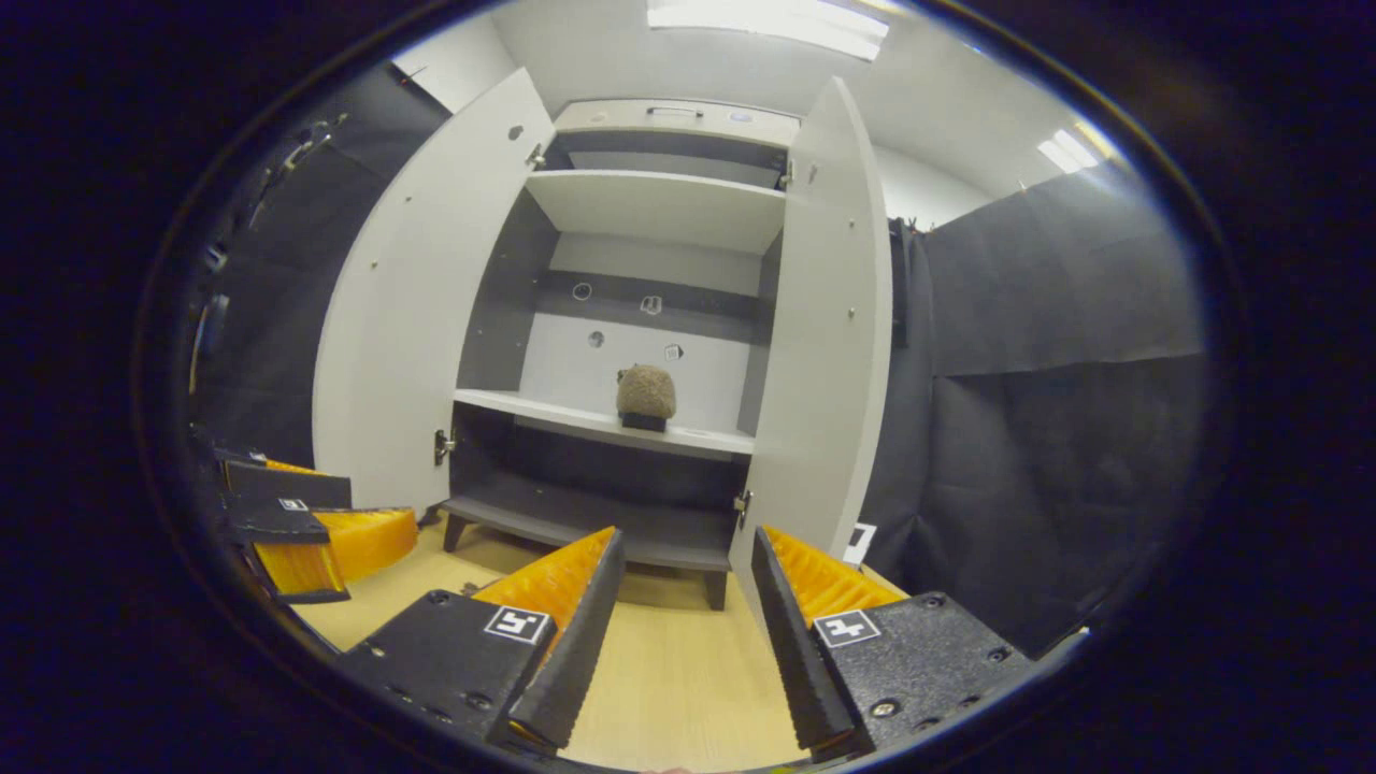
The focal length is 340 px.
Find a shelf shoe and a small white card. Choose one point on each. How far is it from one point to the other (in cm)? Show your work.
Shelf shoe: at (645, 392), depth: about 39.9 cm
Small white card: at (857, 543), depth: about 60.3 cm
Difference in the image plane: about 54.0 cm
Depth difference = 60.3 - 39.9 = 20.4 cm
Straight-line distance = sqrt(difference in the image plane^2 + depth difference^2) = sqrt(54.0^2 + 20.4^2) = 57.7 cm
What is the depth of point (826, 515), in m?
0.225
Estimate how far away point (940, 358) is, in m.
0.977
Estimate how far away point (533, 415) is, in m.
0.431
